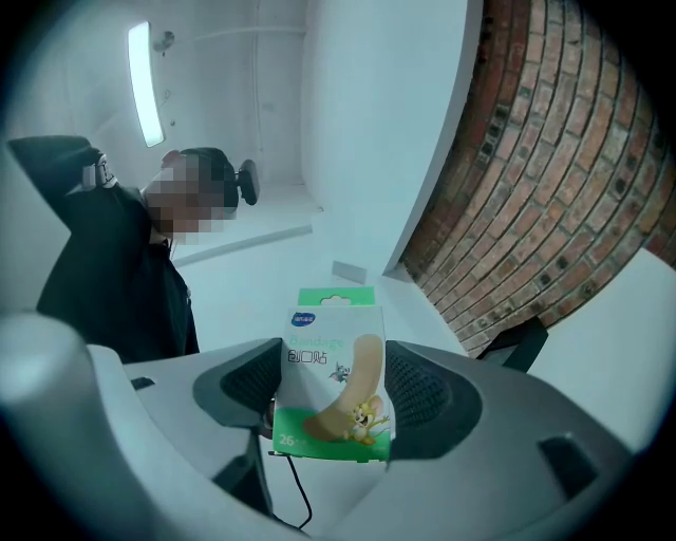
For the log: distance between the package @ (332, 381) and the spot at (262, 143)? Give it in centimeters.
About 247.6 centimeters, straight-line.
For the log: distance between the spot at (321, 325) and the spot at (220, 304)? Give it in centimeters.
About 121.9 centimeters, straight-line.
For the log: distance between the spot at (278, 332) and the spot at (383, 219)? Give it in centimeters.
About 88.7 centimeters, straight-line.
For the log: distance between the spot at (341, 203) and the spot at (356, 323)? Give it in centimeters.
About 121.6 centimeters, straight-line.
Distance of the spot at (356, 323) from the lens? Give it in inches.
Depth: 3.9 inches.
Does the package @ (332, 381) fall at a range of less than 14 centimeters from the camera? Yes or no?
Yes.
